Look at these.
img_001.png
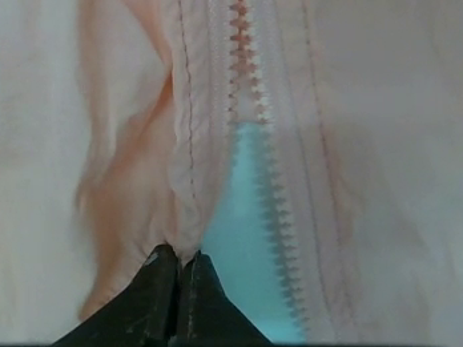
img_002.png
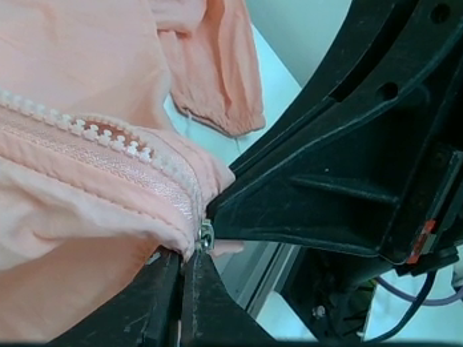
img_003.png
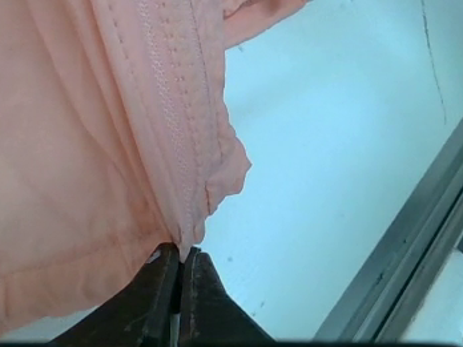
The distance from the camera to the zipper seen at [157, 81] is 14.7 cm.
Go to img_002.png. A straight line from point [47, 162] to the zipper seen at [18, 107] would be 1.6 cm long.
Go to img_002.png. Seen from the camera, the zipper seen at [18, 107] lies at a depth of 13.0 cm.
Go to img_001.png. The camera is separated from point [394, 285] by 15.6 cm.
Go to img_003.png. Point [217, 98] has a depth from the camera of 15.2 cm.
